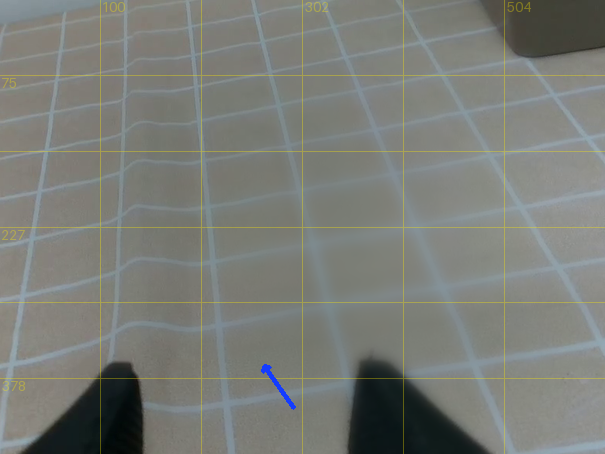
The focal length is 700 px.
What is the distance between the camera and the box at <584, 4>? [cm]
Roughly 39.3 cm.
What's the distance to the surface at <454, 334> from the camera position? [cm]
28.7 cm from the camera.
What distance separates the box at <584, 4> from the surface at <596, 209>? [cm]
I get 12.6 cm.
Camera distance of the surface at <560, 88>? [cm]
Depth: 40.4 cm.
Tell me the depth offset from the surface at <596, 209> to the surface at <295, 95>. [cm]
Just about 8.5 cm.
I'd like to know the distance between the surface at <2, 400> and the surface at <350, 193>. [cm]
My estimate is 18.6 cm.
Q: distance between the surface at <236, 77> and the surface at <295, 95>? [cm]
Around 4.4 cm.
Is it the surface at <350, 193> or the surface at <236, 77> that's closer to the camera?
The surface at <350, 193> is in front.
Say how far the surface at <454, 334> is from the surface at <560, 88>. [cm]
Somewhere around 18.6 cm.
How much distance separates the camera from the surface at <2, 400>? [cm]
27.4 cm from the camera.
